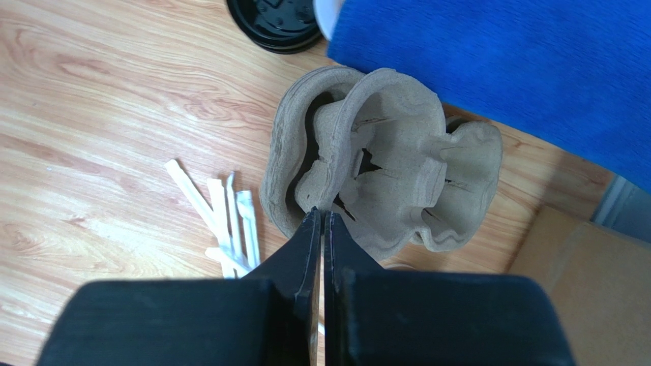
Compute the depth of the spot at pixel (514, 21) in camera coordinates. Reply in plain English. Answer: The camera sees the spot at pixel (514, 21) at a depth of 0.169 m.
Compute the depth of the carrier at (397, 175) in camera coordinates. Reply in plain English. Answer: The camera sees the carrier at (397, 175) at a depth of 0.193 m.
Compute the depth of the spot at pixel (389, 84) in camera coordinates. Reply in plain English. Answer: The camera sees the spot at pixel (389, 84) at a depth of 0.149 m.
